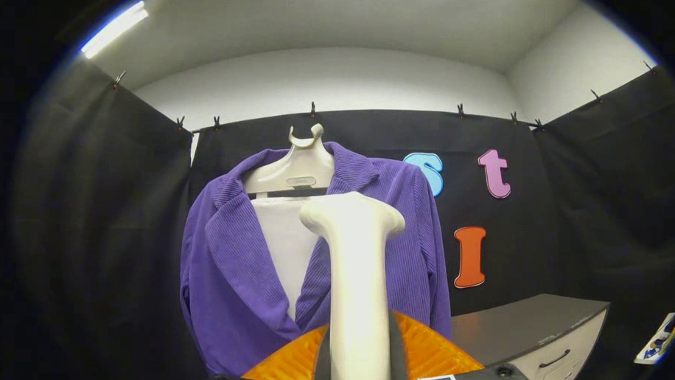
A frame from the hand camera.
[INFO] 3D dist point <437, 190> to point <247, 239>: 83.1 centimeters
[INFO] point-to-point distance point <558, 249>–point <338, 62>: 212.2 centimeters
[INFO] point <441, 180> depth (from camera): 95.6 centimeters
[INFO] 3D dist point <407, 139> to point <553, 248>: 96.6 centimeters
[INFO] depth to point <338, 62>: 175.4 centimeters
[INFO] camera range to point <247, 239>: 31.5 centimeters
